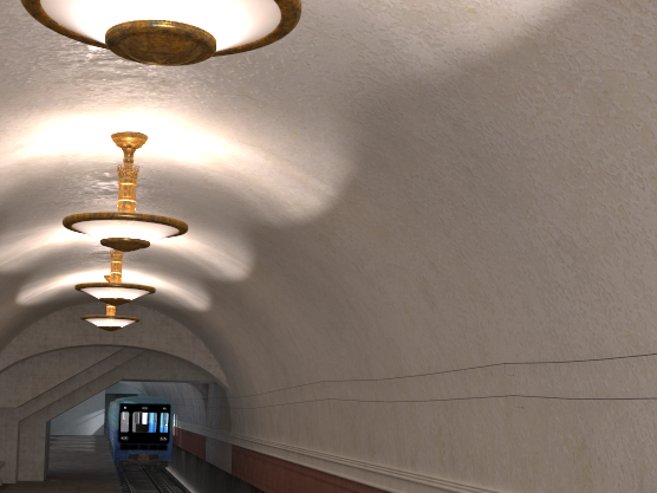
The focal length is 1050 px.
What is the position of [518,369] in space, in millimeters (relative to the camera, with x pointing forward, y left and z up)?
(7332, -1325, -861)

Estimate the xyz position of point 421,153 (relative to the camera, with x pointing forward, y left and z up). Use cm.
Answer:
(665, -58, 58)

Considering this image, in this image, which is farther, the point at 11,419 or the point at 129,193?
the point at 11,419

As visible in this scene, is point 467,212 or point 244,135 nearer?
point 467,212

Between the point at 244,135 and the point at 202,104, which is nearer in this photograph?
the point at 202,104

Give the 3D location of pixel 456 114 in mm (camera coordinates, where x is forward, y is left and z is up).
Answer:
(5889, -711, 733)

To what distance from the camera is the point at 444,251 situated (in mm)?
7591

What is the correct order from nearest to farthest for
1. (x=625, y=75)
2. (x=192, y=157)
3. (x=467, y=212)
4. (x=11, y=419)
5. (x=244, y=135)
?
(x=625, y=75) → (x=467, y=212) → (x=244, y=135) → (x=192, y=157) → (x=11, y=419)

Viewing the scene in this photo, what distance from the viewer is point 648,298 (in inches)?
214

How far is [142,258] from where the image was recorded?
1560 centimetres

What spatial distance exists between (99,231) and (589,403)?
13.1ft

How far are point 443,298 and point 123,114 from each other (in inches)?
111

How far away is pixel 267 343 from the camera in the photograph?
1606 cm

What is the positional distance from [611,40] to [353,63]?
191cm

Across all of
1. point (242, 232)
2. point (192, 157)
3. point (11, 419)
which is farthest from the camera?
point (11, 419)

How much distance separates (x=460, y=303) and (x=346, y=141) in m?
1.57

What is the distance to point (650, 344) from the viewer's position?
5.56m

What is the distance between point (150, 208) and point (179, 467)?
95.0 feet

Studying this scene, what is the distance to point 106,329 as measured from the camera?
17689mm

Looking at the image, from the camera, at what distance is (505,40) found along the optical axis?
4.95m

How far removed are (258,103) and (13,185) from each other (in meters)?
3.33

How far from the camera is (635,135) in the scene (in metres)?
4.78

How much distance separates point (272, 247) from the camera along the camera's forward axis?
11.3 metres
